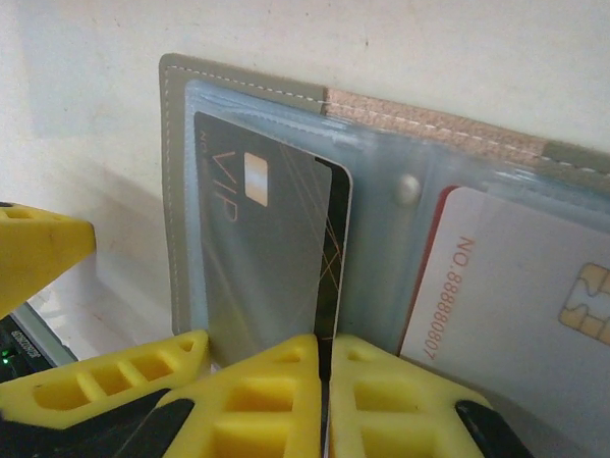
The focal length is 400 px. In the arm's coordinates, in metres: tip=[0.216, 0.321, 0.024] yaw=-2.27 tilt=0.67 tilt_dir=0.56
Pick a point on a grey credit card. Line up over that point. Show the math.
Grey credit card: at (275, 202)
Going straight down, the gripper lands at: (346, 339)
Offset right in the picture ≈ -0.022 m
Offset up in the picture ≈ 0.032 m
Picture right, in the arm's axes = (cos(yaw), sin(yaw)) = (cos(-2.27), sin(-2.27)) = (-0.644, -0.765)
Picture up, in the arm's axes = (-sin(yaw), cos(yaw)) = (0.765, -0.644)
Move = offset right · picture right + offset up · picture up = -0.022 · (-0.644, -0.765) + 0.032 · (0.765, -0.644) = (0.039, -0.004) m
Target = tip + move = (0.216, 0.321) + (0.039, -0.004) = (0.255, 0.317) m
Length of the move = √(0.039² + (-0.004)²) = 0.039 m
Lined up before moving (within 0.02 m)? 0.039 ≥ 0.02, so no
